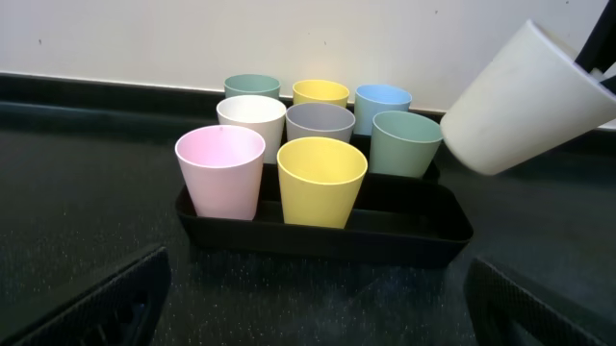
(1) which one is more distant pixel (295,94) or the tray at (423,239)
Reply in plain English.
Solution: I think pixel (295,94).
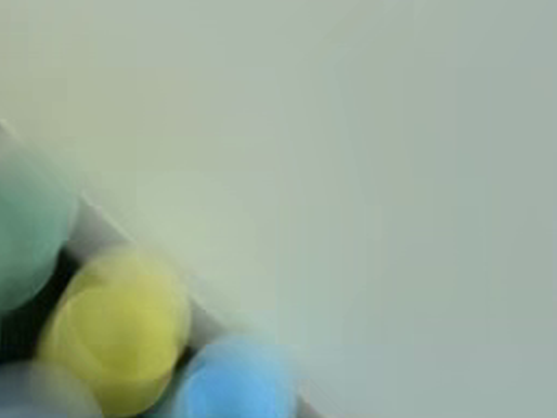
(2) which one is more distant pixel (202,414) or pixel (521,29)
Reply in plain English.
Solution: I think pixel (202,414).
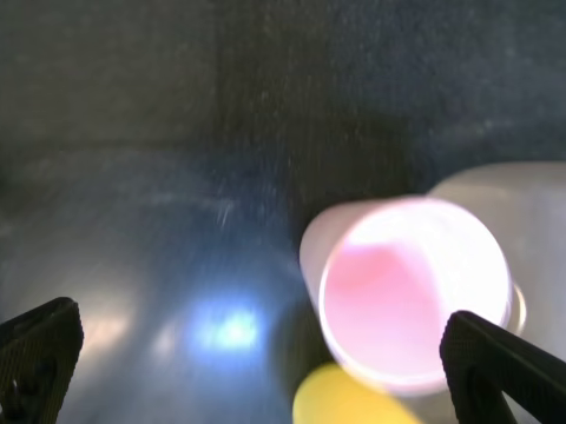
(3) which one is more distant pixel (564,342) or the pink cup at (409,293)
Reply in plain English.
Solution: I think pixel (564,342).
